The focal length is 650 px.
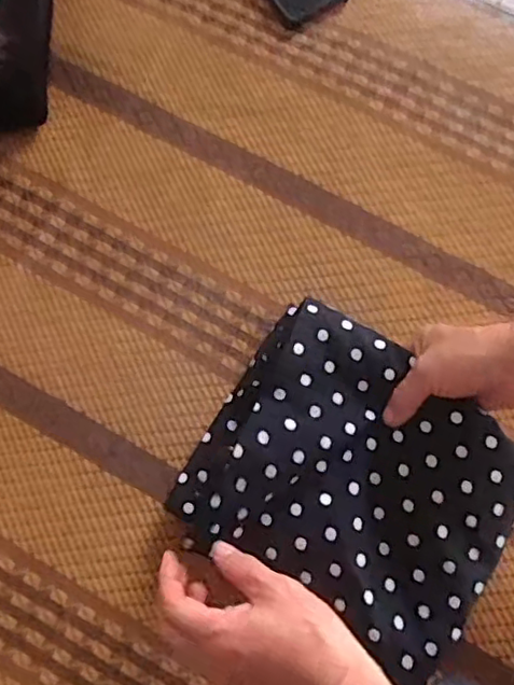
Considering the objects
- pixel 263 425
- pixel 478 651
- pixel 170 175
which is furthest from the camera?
pixel 170 175

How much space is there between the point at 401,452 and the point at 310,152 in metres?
0.281

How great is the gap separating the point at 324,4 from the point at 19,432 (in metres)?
0.501

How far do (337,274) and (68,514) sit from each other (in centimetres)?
30.5

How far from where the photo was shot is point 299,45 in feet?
2.044

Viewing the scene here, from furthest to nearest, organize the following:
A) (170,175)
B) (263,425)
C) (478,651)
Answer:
(170,175) > (478,651) > (263,425)

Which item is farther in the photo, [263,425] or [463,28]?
[463,28]

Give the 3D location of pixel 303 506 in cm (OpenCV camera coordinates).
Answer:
(3.3, 12.0, 49.9)

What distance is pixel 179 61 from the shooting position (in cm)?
61.3

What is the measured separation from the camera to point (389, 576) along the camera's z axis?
0.506 meters

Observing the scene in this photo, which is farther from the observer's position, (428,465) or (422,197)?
(422,197)

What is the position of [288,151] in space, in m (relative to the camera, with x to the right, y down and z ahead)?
(0.029, -0.179, 0.600)

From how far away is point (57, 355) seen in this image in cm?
55.6

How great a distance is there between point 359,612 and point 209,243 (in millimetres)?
317

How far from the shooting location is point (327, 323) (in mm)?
515

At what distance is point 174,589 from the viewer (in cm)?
44.7

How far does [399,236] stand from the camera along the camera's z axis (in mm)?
594

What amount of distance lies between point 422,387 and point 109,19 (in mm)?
460

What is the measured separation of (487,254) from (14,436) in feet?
1.454

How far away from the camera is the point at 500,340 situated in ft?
1.450

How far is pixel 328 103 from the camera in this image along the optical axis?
24.08 inches

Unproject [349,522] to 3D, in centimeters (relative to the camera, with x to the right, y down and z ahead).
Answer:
(6.7, 13.2, 50.2)
